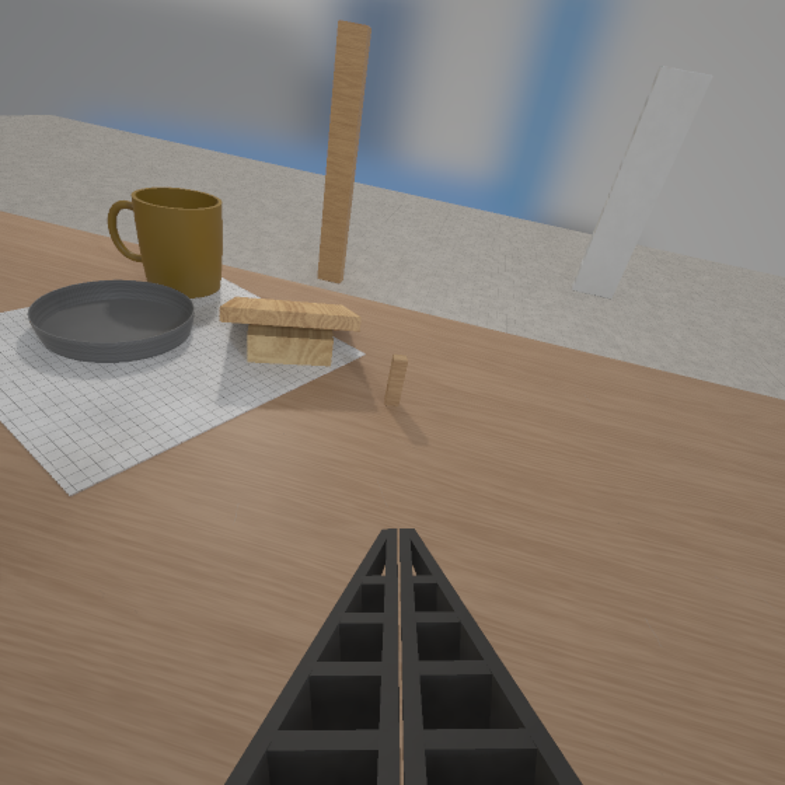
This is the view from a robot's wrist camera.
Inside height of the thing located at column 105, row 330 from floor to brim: 2.1cm
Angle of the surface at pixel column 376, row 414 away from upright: 90°
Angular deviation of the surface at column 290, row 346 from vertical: 0°
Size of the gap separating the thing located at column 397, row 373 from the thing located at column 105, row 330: 21.9cm
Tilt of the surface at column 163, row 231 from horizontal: 89°
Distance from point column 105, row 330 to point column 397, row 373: 31.0cm
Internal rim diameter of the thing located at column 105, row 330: 14.7cm
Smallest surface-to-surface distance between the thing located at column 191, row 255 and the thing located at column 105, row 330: 1.8cm
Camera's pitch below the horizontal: 33°
